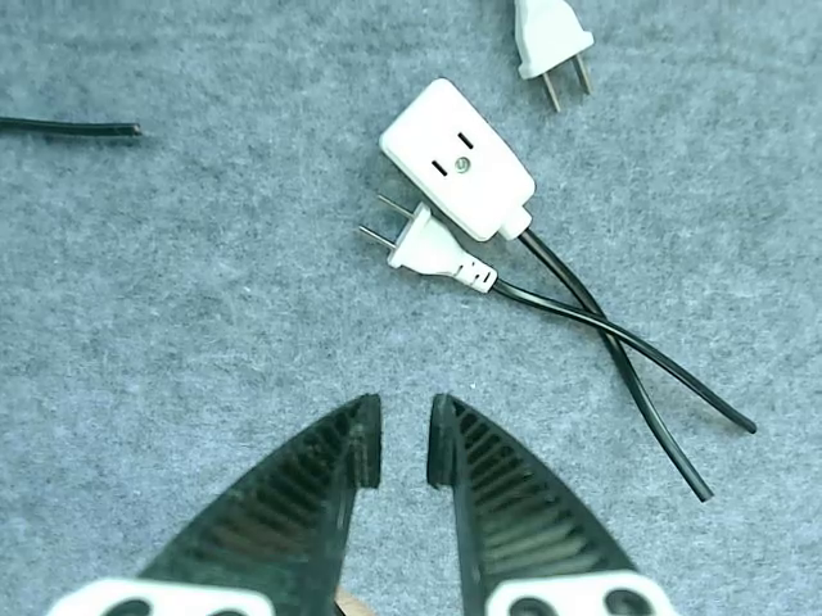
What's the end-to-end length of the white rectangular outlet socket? 2.2 inches.
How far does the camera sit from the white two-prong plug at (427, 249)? 8.0 inches.
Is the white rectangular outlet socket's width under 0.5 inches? No.
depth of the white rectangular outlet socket 7.3 inches.
